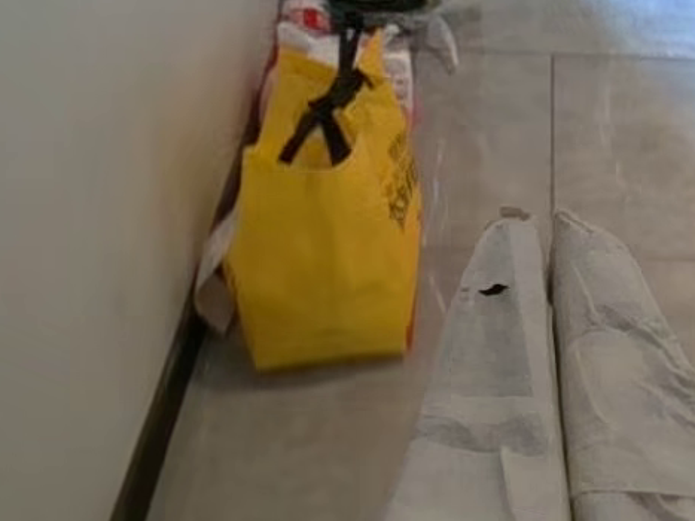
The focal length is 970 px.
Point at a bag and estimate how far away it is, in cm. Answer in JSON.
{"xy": [322, 259], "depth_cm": 86.5}
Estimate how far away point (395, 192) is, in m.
0.963
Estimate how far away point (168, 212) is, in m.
0.941
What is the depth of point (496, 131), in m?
1.276
